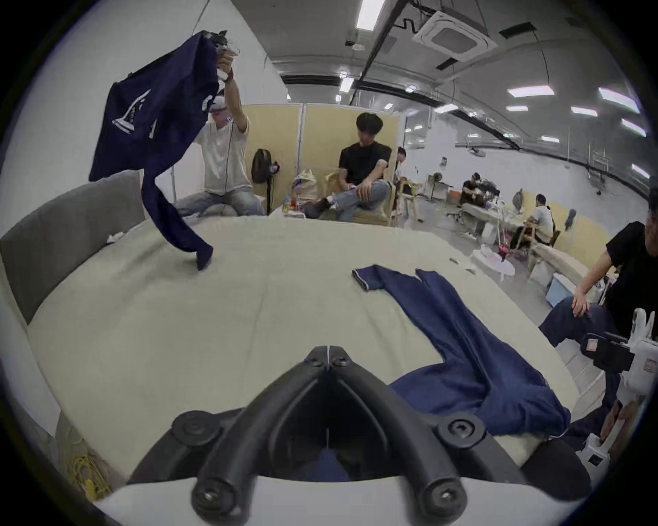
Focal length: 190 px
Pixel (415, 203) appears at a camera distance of 121.5 in.
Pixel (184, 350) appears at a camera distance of 11.2 in.
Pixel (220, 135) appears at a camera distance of 39.4 in.
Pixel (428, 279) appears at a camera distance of 22.7 in.
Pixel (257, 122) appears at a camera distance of 60.2 in.
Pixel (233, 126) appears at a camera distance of 39.1 in.
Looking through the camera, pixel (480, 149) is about 225.8 in away.
